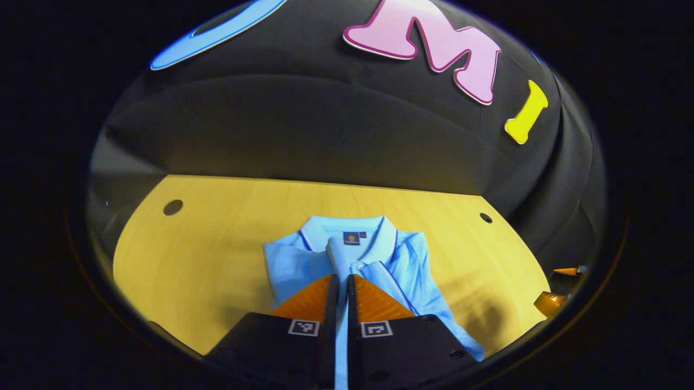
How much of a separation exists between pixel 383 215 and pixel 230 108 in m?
0.345

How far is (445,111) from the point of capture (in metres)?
0.234

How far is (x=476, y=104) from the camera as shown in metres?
0.213

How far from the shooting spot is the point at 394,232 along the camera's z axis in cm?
29.4

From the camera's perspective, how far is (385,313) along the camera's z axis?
7.4 cm

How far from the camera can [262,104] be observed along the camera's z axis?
0.195 metres

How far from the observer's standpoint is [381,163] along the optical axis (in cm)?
33.2

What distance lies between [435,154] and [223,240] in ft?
1.399

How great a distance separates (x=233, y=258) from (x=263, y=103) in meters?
0.251

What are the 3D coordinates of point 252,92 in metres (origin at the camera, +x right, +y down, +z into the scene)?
(-0.132, -0.170, 0.173)

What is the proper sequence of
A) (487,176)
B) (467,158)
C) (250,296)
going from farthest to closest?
(487,176), (467,158), (250,296)

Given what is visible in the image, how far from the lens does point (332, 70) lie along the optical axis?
0.169 metres

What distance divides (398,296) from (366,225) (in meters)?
0.154

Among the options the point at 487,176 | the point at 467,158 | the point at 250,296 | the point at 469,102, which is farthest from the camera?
the point at 487,176

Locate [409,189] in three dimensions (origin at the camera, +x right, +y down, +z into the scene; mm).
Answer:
(162, -27, 423)

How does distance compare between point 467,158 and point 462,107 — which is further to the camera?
point 467,158

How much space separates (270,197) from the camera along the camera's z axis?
0.310 m

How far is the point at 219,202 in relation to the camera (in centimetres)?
26.4

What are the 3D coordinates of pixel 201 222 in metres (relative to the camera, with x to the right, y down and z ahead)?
(-0.244, 0.047, 0.215)

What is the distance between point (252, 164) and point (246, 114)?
4.71 inches

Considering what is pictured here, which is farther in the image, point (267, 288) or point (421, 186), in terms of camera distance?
point (421, 186)

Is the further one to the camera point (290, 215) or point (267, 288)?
point (290, 215)

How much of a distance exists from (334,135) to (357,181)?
0.137 m
